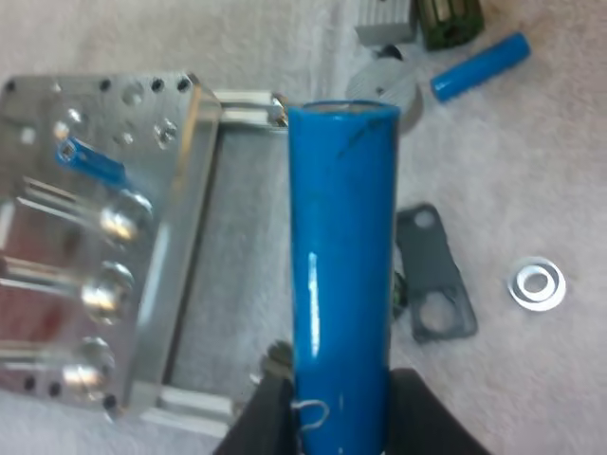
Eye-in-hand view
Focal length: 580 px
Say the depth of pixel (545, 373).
About 344 mm.

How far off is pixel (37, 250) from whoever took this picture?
About 417 mm.

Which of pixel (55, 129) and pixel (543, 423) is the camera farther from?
Pixel (55, 129).

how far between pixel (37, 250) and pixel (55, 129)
About 93 mm.

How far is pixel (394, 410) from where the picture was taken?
About 87 mm.

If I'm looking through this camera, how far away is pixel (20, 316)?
About 408 mm.

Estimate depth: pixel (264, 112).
About 422 mm.

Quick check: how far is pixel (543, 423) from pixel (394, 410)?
About 290 mm.

